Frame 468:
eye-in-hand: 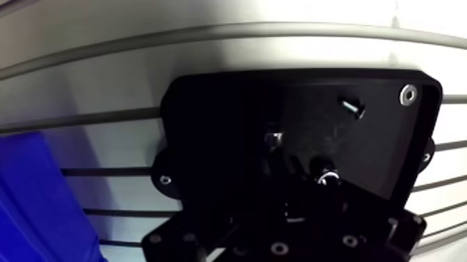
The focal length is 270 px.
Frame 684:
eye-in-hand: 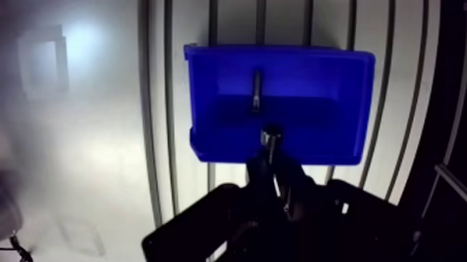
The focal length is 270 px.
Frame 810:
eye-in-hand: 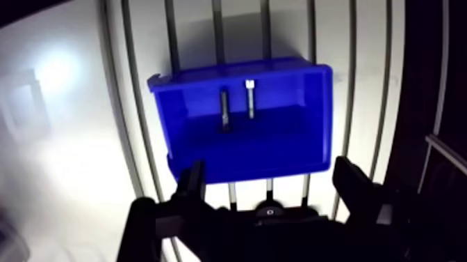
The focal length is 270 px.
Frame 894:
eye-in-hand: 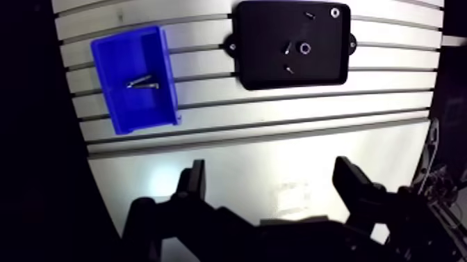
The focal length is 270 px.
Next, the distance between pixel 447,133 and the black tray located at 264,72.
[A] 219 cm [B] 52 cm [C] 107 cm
A
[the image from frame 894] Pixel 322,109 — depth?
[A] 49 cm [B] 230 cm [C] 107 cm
A
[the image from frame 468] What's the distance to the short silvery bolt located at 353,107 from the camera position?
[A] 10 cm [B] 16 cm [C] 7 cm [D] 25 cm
B
